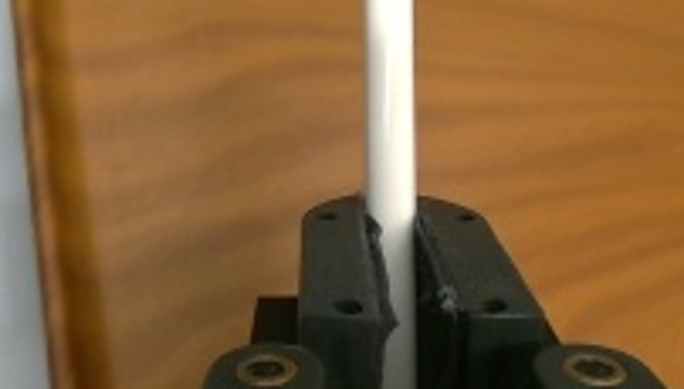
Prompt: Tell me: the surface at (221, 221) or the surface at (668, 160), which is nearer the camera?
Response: The surface at (221, 221)

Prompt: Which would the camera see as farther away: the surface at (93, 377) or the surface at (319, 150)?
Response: The surface at (319, 150)

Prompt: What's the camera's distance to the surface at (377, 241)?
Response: 0.098 meters

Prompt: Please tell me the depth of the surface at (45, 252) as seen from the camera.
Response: 0.104 meters

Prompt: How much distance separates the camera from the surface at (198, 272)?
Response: 0.121 meters

